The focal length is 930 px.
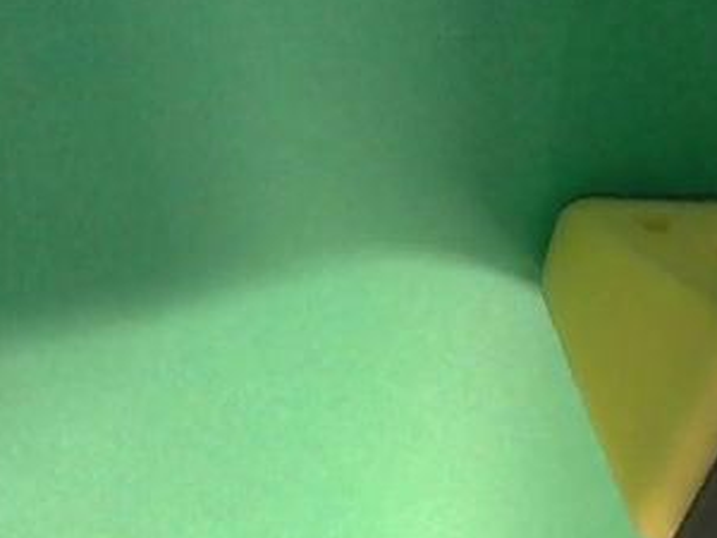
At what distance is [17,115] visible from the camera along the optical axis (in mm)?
83

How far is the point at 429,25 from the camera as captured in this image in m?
0.115

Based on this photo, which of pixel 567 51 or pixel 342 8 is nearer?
pixel 342 8

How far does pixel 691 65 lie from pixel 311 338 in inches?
2.82

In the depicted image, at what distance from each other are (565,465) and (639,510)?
0.051 meters

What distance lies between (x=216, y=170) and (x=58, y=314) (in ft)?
0.076

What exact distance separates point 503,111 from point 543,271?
0.085 ft

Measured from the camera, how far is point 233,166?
10.2 cm

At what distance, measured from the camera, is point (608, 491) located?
0.575ft

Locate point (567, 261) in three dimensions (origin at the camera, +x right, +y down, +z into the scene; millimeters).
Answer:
(27, -1, 126)

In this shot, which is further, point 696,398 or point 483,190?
point 483,190

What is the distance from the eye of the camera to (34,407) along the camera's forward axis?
0.092 meters

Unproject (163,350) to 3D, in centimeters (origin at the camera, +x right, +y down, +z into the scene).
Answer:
(-2.2, 0.9, 10.2)

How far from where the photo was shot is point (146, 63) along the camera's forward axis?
92 mm

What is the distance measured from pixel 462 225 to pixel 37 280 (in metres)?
0.060

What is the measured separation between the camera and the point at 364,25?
0.109 meters

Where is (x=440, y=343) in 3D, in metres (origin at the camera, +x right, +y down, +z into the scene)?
(0.011, 0.010, 0.132)

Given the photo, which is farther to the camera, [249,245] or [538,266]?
[538,266]

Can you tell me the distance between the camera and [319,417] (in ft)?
0.397

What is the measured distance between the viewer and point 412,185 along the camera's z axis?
0.395 ft
